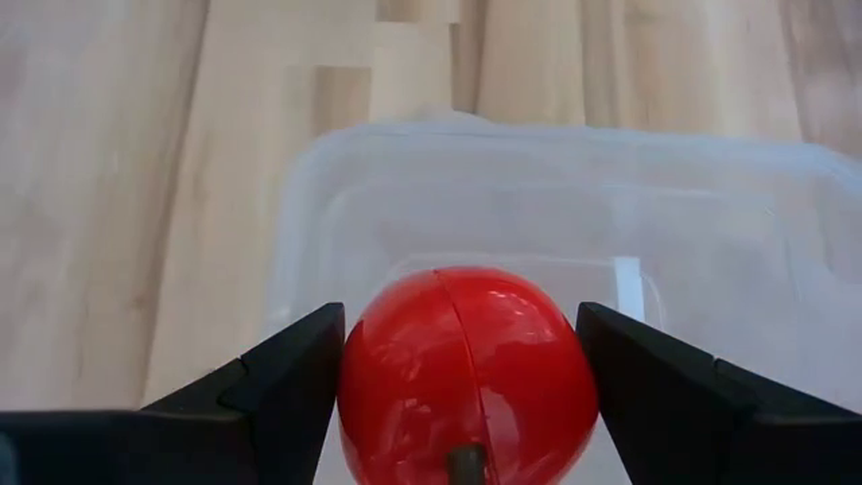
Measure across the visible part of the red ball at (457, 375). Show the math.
Physical span ≈ 5.1 cm
Endpoints: (341, 375), (591, 375)
Span in pixels = 591 - 341 = 250 px
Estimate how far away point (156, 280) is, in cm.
20.6
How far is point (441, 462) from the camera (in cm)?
8.1
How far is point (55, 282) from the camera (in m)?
0.206
